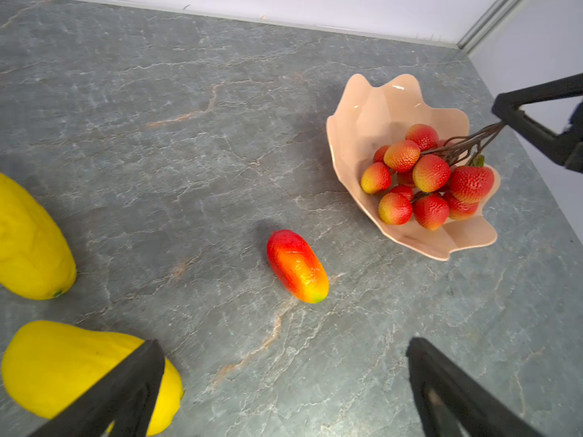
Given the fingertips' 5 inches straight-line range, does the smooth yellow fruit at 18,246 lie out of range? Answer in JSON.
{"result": true}

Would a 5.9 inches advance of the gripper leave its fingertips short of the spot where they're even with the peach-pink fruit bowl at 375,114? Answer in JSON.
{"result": true}

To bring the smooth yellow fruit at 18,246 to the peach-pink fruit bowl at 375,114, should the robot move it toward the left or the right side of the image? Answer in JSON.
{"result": "right"}

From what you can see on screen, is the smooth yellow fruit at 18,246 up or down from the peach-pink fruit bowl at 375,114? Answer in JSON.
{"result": "down"}

